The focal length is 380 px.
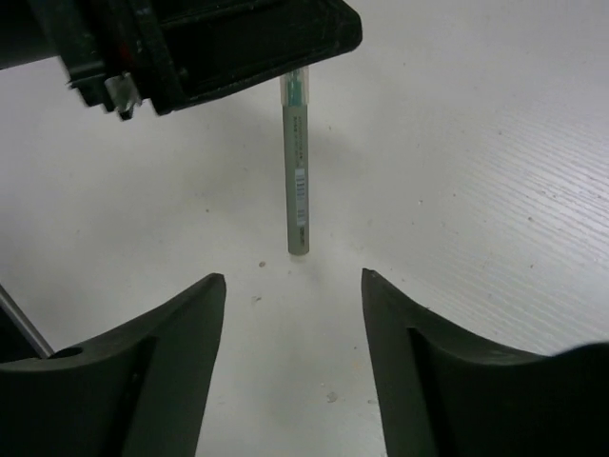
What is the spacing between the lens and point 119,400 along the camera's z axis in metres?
0.067

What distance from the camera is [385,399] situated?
11.1 cm

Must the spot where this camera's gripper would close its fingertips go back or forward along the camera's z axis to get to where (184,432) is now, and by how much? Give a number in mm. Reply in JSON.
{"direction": "back", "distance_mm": 48}

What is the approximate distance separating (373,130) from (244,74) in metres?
0.155

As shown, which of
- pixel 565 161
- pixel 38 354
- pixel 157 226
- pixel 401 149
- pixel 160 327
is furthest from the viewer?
pixel 38 354

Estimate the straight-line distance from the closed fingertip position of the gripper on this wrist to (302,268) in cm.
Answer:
12.9

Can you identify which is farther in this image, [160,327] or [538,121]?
[538,121]

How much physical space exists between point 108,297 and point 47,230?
0.121 meters

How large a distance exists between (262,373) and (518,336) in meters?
0.176

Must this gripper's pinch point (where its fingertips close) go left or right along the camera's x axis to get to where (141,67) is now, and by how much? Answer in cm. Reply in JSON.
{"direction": "left", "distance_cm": 4.3}

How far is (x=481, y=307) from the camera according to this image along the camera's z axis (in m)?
0.227

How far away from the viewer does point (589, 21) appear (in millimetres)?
219

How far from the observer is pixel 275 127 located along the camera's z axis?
11.78 inches

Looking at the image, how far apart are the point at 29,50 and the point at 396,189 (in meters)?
0.205

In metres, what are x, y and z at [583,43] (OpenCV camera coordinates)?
(0.163, -0.110, 0.219)

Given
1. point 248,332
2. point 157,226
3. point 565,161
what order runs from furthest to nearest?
point 157,226
point 248,332
point 565,161

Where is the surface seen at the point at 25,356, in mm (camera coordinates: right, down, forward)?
(-290, 129, 383)

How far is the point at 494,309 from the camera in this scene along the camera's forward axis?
224 millimetres

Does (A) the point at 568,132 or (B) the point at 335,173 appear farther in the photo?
(B) the point at 335,173

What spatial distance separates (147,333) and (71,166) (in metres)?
0.389

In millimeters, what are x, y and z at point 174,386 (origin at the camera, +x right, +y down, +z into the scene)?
(-33, 39, 94)

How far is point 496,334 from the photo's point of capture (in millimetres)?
223

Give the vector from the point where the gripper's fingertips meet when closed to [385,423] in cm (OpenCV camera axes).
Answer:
(2.9, 3.8, -3.7)

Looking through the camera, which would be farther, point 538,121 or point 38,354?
point 38,354

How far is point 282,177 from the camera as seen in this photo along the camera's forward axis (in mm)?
292

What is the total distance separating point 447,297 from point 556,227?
0.074 metres

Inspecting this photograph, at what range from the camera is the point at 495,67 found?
237mm
